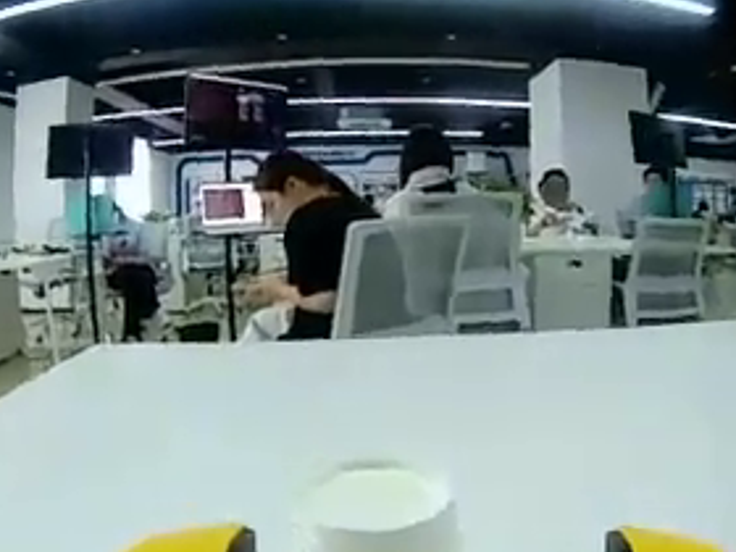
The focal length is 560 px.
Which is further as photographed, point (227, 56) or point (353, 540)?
point (227, 56)

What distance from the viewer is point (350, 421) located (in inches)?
18.05

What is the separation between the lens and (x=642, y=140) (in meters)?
3.350

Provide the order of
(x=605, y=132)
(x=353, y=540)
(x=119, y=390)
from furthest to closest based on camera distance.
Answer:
(x=605, y=132) > (x=119, y=390) > (x=353, y=540)

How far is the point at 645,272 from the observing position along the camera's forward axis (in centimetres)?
253.0

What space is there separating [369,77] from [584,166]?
95.46 inches

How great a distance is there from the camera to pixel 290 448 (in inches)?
15.82

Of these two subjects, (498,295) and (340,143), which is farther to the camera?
(340,143)

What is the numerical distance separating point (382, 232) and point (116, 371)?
93.7cm

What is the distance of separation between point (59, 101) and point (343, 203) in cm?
504.1

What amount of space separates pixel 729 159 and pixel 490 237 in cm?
458.4

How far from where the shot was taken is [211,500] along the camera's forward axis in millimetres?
317

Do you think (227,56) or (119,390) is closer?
(119,390)

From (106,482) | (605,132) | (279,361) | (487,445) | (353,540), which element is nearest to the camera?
(353,540)

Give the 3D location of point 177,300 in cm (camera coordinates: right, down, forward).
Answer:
(-186.7, 23.6, 522.4)

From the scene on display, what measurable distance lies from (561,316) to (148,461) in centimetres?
266.4

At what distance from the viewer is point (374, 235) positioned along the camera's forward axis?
1.440 metres

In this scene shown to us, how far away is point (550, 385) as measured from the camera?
0.534 m

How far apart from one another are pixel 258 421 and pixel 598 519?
0.288m

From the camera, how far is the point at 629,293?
99.52 inches

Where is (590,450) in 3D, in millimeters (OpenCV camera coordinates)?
(159, 128, 369)

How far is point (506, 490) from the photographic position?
323mm

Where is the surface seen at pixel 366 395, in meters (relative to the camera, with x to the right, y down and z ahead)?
(-0.003, 0.113, 0.522)
